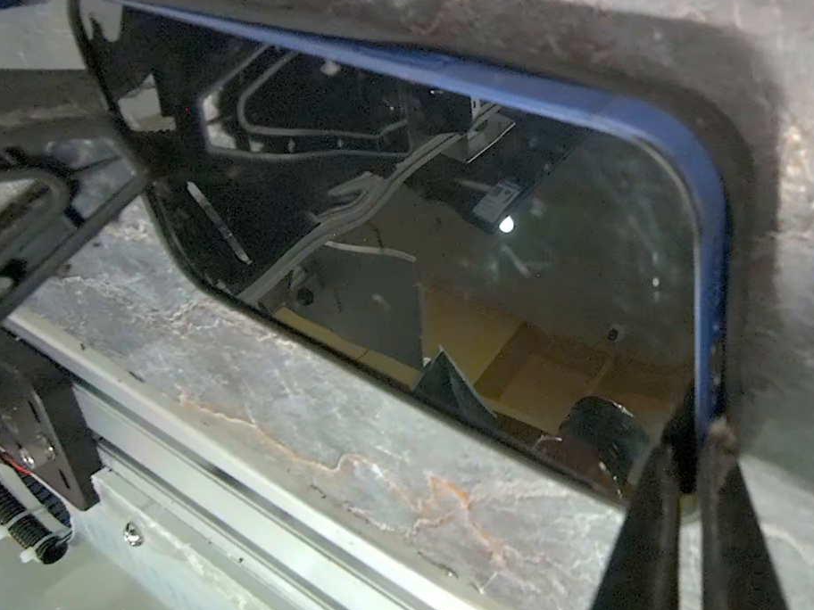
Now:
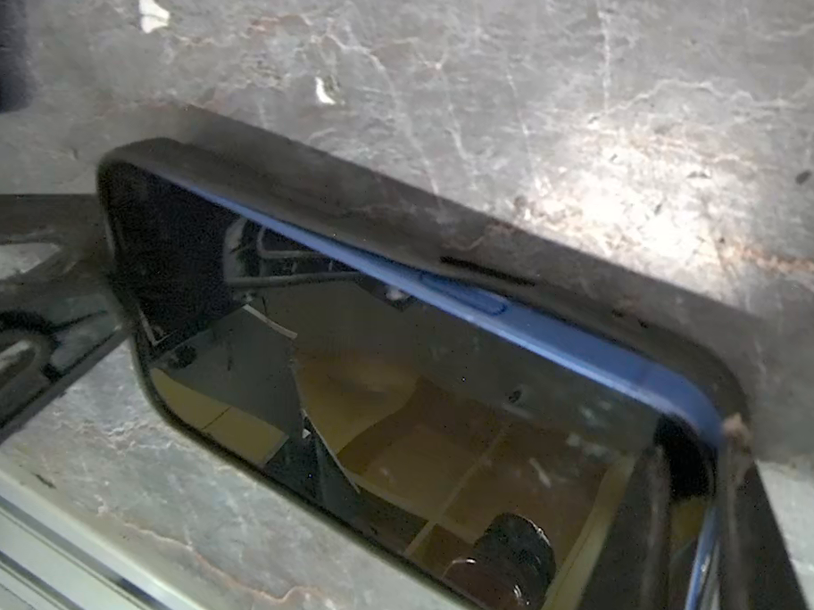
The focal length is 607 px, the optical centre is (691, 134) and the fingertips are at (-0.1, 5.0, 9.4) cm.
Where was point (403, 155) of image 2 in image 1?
out of view
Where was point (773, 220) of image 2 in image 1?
out of view
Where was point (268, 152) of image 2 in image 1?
out of view
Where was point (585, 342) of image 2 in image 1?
[536, 84]
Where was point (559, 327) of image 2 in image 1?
[505, 74]
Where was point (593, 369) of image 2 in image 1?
[541, 105]
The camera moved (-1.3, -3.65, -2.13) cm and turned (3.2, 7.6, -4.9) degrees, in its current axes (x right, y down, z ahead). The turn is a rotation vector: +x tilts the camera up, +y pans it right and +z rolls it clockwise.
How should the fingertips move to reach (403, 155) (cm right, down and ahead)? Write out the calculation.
Match in image 1: out of view, so can't triangulate
Estimated depth ≈ 12.0 cm
Right of the camera = (x − centre x) × depth / focal length = (403 − 691) × 12.0 / 607 = -5.7 cm
Down from the camera = (y − centre y) × depth / focal length = (155 − 134) × 12.0 / 607 = 0.4 cm
From the fingertips = (right, down, depth) − fingertips = (-5.7, 0.4, 12.0) − (-0.1, 5.0, 9.4) = (-5.6, -4.6, 2.6) cm
Between the fingers? no
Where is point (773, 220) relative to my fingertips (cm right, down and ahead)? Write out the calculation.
Match in image 1: out of view, so can't triangulate
Estimated depth ≈ 9.8 cm
Right of the camera = (x − centre x) × depth / focal length = (773 − 691) × 9.8 / 607 = 1.3 cm
Down from the camera = (y − centre y) × depth / focal length = (220 − 134) × 9.8 / 607 = 1.4 cm
From the fingertips = (right, down, depth) − fingertips = (1.3, 1.4, 9.8) − (-0.1, 5.0, 9.4) = (1.4, -3.6, 0.4) cm
Between the fingers? no
